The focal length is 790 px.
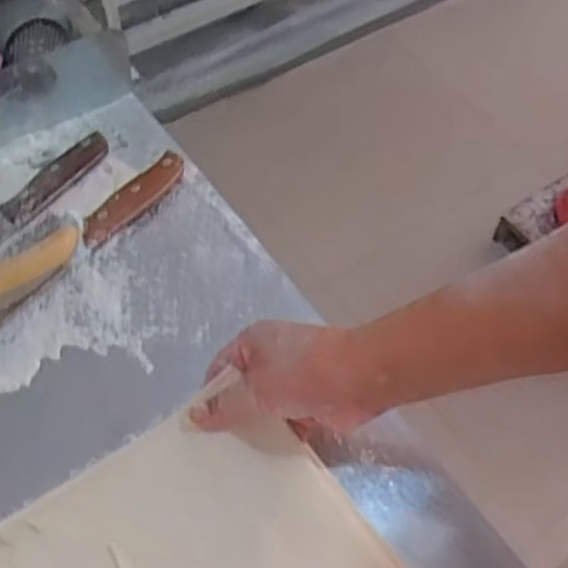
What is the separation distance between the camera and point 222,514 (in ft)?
1.832

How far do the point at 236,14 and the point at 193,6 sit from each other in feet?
0.437

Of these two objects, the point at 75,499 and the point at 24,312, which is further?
the point at 24,312

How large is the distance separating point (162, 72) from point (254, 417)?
1658mm

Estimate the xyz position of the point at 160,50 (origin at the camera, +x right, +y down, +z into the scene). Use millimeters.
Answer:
(-332, -624, 2058)

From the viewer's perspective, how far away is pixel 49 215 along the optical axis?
0.704 m

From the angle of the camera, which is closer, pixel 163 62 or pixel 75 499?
pixel 75 499

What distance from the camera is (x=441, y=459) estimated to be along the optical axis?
138.8 centimetres

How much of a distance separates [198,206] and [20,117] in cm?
20.9

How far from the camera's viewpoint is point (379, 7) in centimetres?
219.5

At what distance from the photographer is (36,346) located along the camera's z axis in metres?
0.631

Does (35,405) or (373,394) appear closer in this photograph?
(373,394)

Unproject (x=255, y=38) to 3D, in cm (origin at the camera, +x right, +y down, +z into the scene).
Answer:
(-8.1, -69.3, 217.3)

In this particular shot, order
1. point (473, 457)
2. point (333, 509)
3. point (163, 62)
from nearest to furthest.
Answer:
point (333, 509) → point (473, 457) → point (163, 62)

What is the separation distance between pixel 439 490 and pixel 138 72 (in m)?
1.638

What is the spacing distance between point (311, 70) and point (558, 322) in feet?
5.983

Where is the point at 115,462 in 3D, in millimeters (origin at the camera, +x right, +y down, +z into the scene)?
(-119, 125, 559)

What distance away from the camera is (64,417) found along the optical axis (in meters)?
0.601

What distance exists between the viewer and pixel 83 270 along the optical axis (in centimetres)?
67.4

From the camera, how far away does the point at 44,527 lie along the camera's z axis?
541 mm

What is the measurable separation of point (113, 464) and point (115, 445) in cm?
3.8

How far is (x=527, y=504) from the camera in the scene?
4.527 ft

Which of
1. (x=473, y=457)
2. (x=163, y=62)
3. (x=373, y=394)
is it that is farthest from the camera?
(x=163, y=62)
